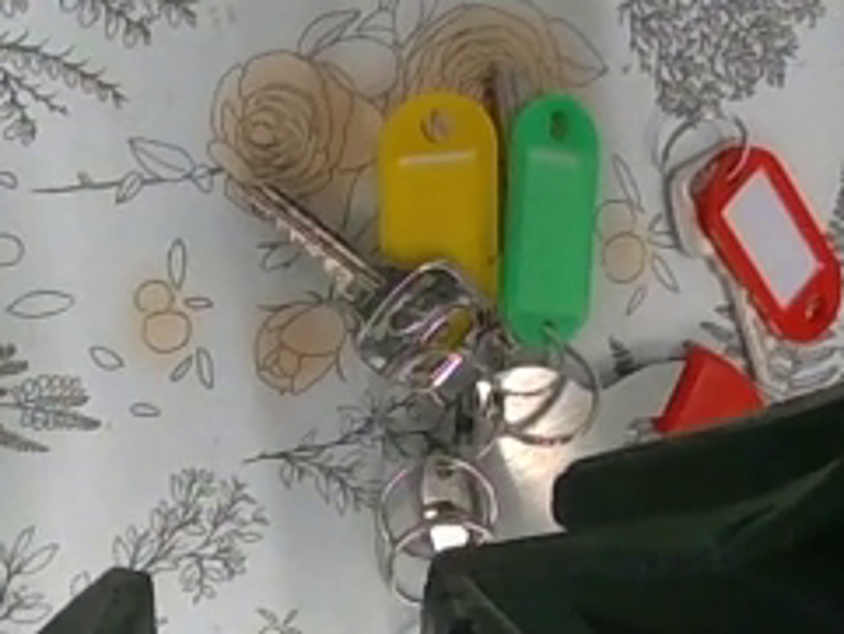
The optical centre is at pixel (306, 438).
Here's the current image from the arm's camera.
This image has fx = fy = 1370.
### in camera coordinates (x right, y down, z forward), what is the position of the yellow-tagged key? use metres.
[0.025, -0.052, 0.245]

